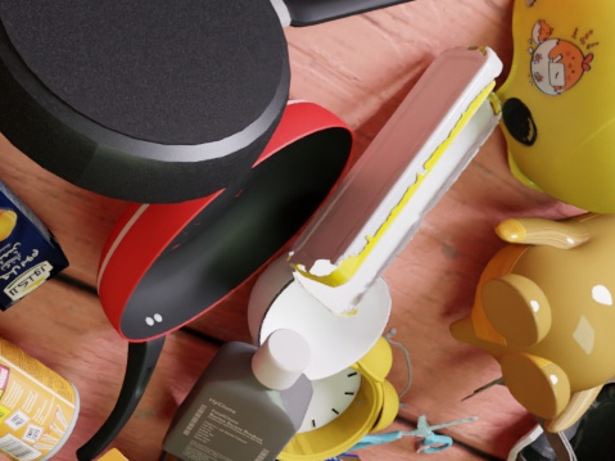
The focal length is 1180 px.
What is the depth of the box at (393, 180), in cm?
84.6
